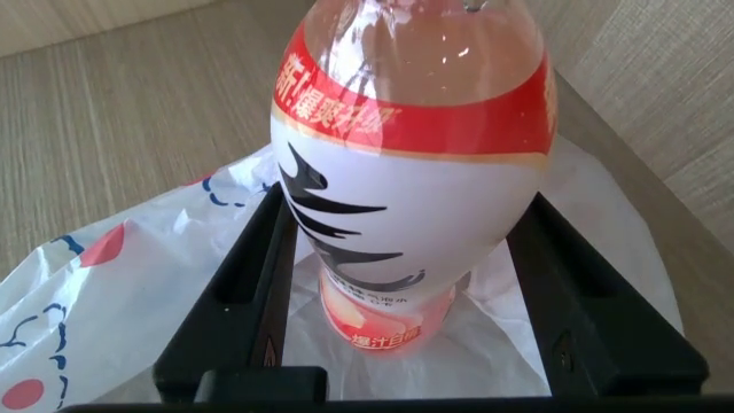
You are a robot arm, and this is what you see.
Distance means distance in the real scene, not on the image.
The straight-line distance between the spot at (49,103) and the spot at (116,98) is 0.047 meters.
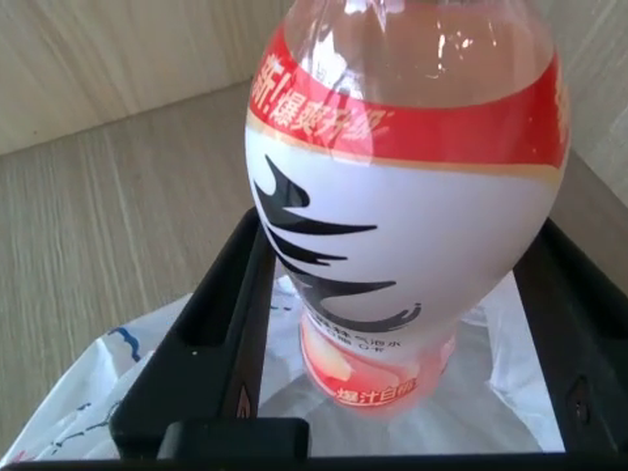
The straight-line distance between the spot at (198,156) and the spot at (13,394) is 0.212 meters.
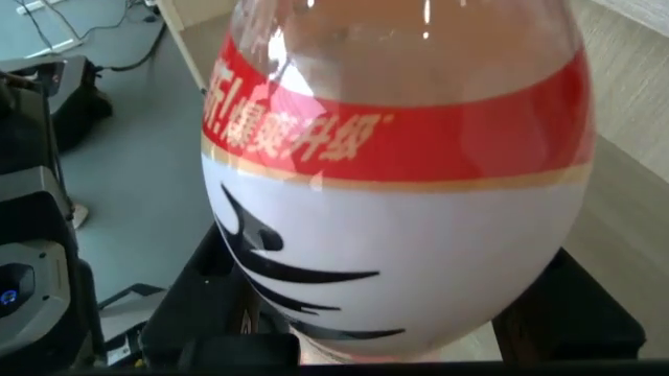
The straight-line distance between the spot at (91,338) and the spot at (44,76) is 1.780 meters.
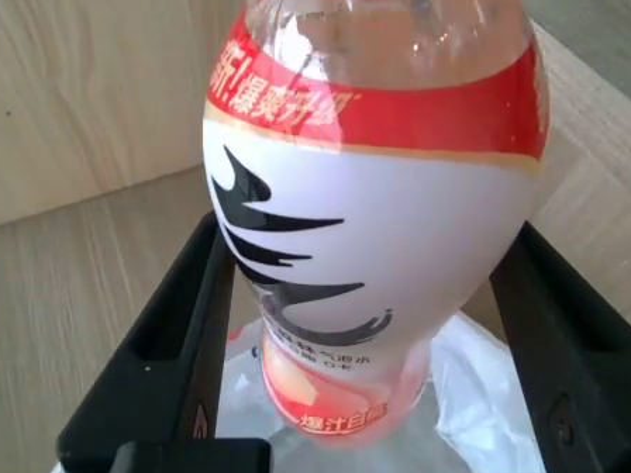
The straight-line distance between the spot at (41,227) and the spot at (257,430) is 0.280 meters.
